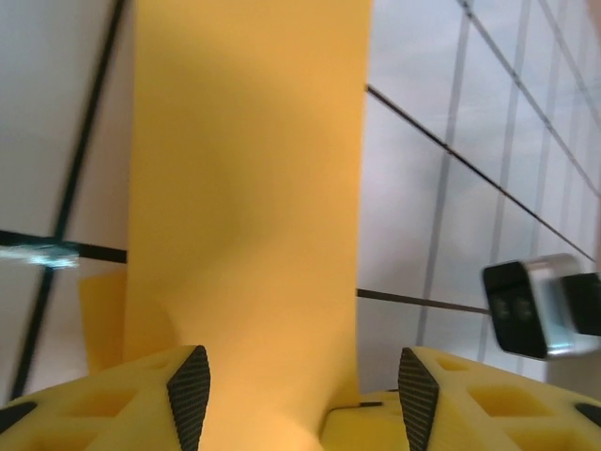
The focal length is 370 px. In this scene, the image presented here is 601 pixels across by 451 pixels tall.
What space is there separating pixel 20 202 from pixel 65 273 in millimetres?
22

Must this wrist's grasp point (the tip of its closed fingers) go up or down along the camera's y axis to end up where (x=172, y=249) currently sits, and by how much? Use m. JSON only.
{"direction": "up", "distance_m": 0.028}

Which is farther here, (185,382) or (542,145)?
(542,145)

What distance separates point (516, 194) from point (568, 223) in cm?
19.5

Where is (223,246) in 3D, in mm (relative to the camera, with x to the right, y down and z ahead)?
(-25, 6, 123)

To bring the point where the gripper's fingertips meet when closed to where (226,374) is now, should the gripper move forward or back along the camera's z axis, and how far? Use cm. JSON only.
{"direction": "forward", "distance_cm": 3.1}

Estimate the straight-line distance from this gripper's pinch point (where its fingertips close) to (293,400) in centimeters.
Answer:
5.9

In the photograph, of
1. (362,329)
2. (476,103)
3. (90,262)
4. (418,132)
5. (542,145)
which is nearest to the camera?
(90,262)

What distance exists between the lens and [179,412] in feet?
0.244

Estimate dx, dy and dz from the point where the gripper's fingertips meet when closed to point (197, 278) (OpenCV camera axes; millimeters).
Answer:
(-34, -18, 24)

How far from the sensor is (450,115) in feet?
0.794

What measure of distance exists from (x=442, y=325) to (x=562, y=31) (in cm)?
37.6

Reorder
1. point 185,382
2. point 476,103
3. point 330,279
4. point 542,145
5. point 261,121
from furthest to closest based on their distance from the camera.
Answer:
point 542,145 → point 476,103 → point 330,279 → point 261,121 → point 185,382

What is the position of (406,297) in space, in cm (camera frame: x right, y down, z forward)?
(6.3, 4.1, 21.6)

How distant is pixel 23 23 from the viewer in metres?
0.093

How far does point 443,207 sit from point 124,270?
0.649ft

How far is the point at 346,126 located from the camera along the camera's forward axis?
163 millimetres

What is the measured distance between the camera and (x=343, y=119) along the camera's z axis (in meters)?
0.161

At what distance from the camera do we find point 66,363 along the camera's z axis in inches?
4.02

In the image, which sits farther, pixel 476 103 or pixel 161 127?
pixel 476 103

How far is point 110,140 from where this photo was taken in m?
0.107

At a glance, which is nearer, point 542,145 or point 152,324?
point 152,324

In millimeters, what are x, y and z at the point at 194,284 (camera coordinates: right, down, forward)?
(-33, 18, 118)

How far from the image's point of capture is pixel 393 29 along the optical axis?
0.197m

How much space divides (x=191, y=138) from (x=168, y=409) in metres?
0.078

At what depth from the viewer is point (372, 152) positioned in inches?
7.44

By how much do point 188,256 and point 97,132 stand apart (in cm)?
4.4
